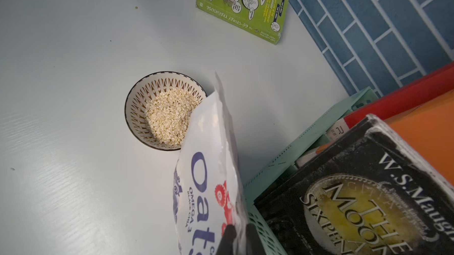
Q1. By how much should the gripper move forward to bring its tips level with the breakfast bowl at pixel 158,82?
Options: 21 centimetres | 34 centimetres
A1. 21 centimetres

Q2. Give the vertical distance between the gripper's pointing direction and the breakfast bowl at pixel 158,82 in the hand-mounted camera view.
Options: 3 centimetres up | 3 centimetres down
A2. 3 centimetres up

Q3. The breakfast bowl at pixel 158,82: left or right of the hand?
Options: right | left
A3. left

